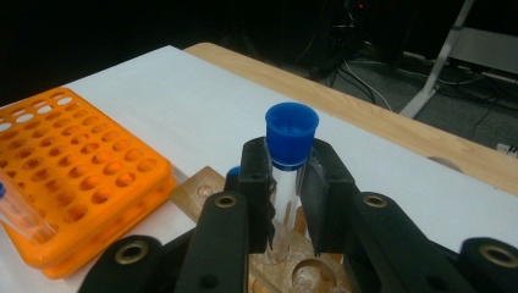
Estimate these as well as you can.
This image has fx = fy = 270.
The test tube at pixel (20, 216) or the blue cap at pixel (292, 119): which one is nearer the camera?
the blue cap
Please work out how wide the blue cap at pixel (292, 119) is. In inches, please.
approx. 0.5 in
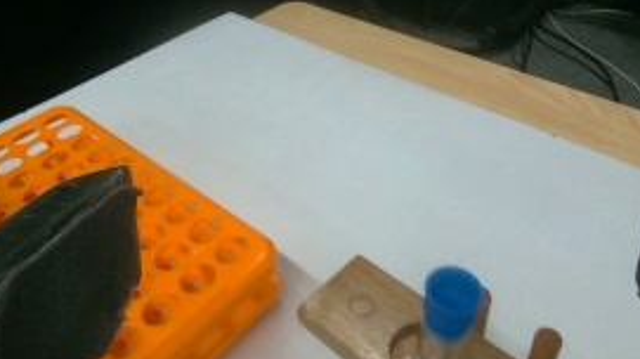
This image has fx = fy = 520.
The blue cap at pixel (454, 294) or the orange rack at pixel (209, 289): which one is nearer the camera?
the blue cap
